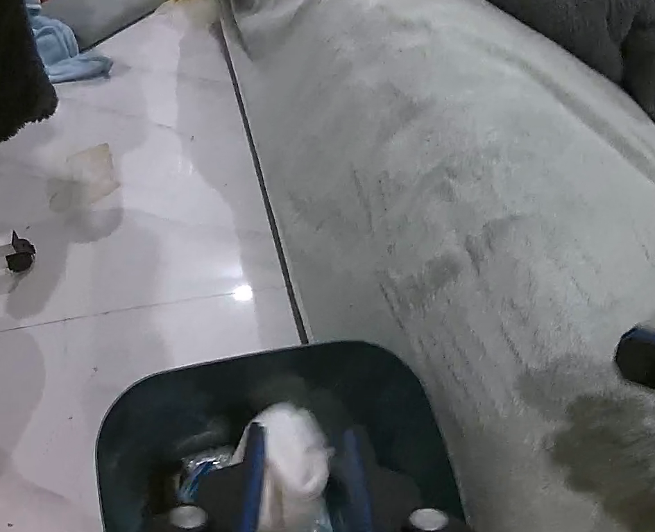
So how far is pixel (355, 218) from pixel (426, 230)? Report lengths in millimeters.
About 91mm

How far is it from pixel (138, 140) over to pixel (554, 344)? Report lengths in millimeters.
About 765mm

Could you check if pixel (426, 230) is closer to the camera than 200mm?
No

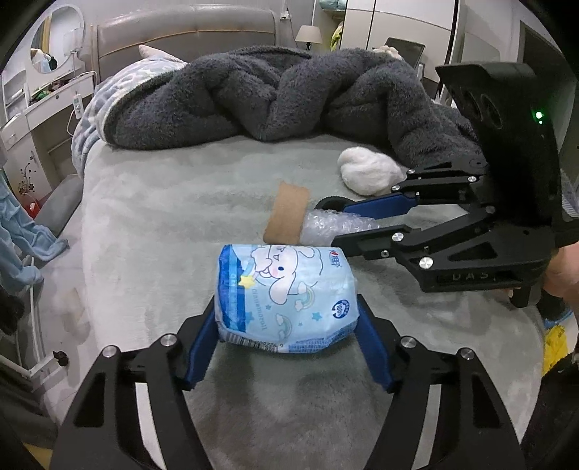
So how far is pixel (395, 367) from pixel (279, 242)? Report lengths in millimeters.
About 96mm

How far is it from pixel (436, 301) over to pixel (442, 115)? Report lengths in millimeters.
About 336mm

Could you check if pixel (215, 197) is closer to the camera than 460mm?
Yes

